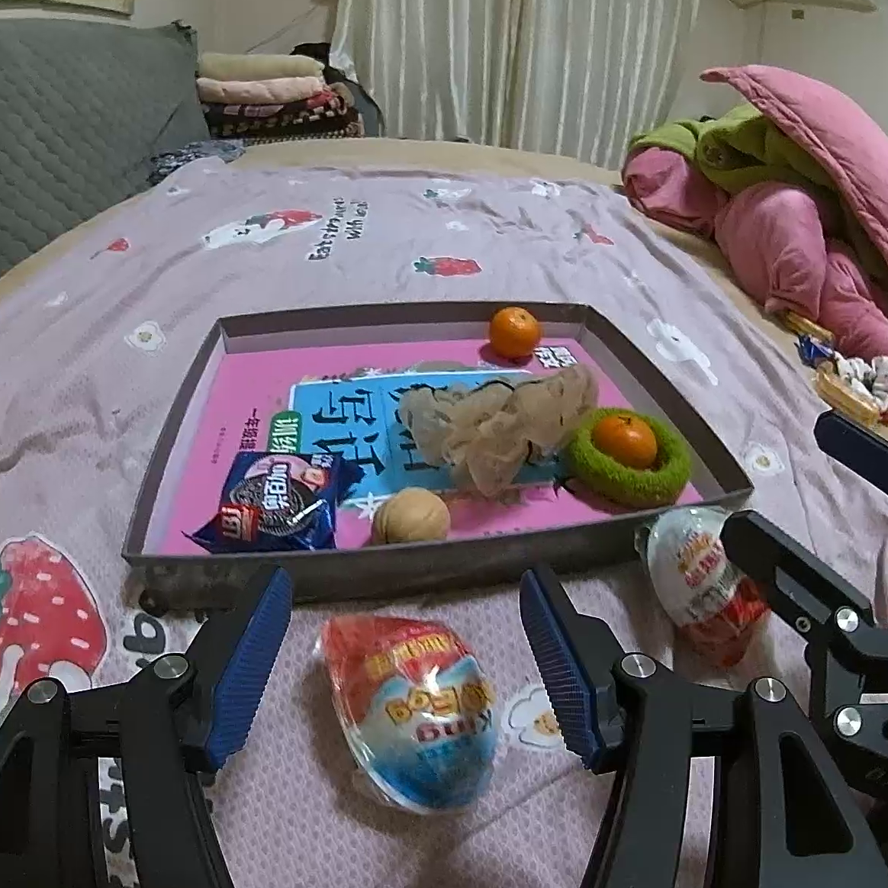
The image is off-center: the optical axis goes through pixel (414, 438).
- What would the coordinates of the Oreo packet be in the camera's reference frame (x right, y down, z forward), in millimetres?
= (-57, 22, 189)
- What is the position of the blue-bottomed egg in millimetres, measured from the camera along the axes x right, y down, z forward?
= (1, 74, 123)
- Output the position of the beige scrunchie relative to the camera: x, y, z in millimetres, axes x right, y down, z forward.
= (40, -15, 211)
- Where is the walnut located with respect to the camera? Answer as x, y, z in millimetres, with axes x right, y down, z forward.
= (1, 26, 187)
